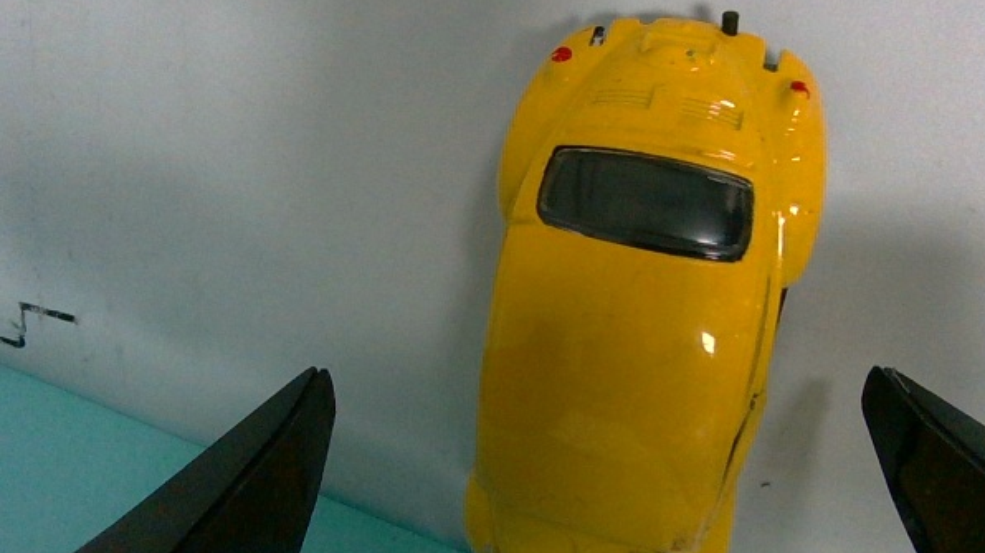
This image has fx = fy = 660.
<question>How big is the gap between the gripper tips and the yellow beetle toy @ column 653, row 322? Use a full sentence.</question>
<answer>The straight-line distance between the gripper tips and the yellow beetle toy @ column 653, row 322 is 1.0 inches.</answer>
